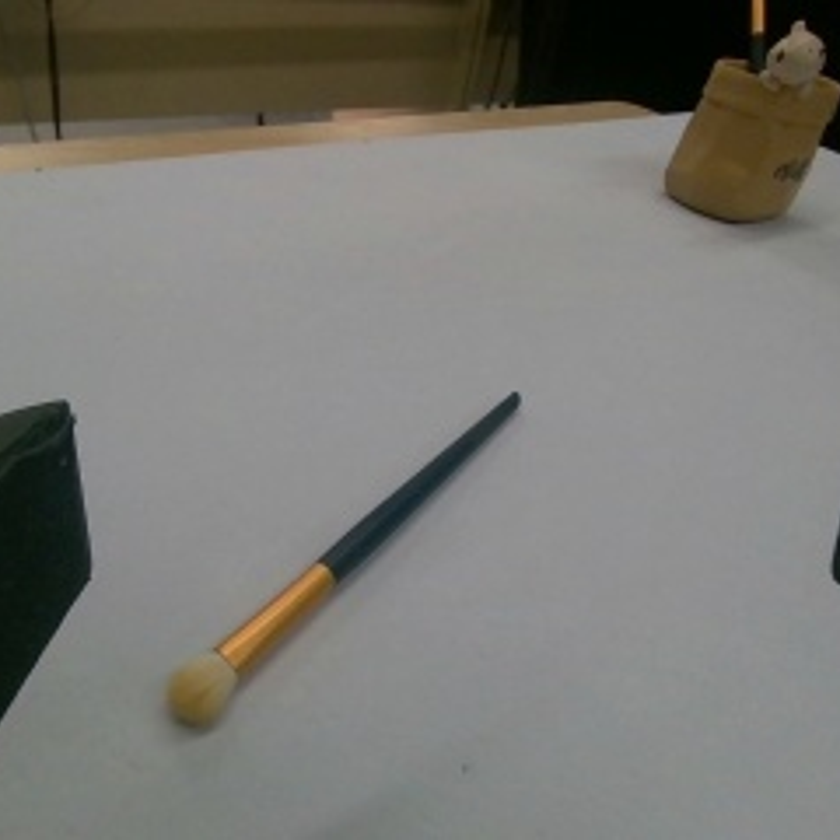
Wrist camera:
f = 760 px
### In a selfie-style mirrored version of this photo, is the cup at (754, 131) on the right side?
no

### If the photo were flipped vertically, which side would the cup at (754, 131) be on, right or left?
right

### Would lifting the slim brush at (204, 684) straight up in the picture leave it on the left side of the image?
yes

